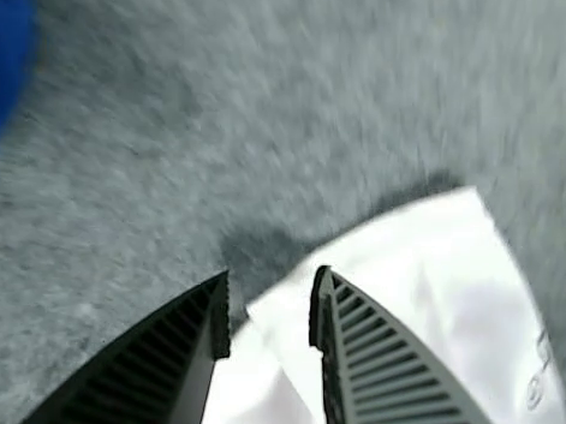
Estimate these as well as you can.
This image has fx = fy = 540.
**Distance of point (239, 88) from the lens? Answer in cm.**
20.7 cm

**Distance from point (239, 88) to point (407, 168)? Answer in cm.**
7.5 cm

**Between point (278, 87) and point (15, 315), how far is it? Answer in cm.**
12.6 cm

